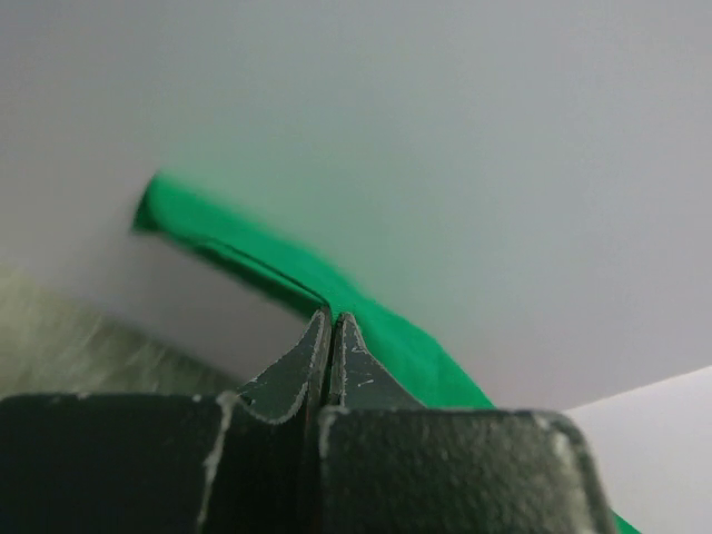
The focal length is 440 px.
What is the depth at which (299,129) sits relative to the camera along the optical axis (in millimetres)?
424

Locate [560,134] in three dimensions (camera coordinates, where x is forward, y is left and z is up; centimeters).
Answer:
(44.3, -21.1, 13.9)

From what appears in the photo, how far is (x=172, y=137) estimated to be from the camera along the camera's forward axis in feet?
1.374

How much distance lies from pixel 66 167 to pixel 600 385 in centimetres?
95.8

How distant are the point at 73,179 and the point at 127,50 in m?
0.157

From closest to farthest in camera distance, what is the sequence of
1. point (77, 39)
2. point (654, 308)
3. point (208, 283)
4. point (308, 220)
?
point (77, 39), point (308, 220), point (208, 283), point (654, 308)

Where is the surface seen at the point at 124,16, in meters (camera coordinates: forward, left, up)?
(0.342, 0.183, 0.202)

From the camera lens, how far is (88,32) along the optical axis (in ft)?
1.144

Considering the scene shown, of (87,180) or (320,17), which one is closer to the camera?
(320,17)

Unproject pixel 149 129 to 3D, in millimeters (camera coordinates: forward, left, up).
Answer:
(411, 195, 134)

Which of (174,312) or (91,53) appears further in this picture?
(174,312)

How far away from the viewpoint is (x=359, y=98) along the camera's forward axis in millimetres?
404

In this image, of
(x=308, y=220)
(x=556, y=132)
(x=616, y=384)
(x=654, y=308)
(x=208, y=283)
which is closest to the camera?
(x=556, y=132)

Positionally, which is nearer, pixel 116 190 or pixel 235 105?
pixel 235 105

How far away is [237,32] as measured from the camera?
1.170 ft

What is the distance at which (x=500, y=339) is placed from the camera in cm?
72.1

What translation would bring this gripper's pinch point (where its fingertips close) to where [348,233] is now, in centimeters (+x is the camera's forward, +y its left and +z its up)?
(37.6, 0.1, 6.2)

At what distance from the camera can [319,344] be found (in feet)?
0.364

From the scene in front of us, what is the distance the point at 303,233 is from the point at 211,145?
5.71 inches

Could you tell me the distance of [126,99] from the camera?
1.276ft

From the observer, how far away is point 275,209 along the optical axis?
49.2 cm

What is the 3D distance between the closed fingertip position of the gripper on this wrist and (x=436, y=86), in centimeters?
32.4

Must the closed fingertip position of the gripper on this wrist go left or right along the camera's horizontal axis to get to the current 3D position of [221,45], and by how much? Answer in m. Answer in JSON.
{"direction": "left", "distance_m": 0.105}

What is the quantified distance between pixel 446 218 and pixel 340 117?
0.595 feet

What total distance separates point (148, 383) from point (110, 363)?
60 millimetres

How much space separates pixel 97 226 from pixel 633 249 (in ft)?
2.203

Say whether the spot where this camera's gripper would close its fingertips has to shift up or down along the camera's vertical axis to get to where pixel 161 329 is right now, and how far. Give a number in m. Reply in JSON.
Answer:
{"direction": "down", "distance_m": 0.069}
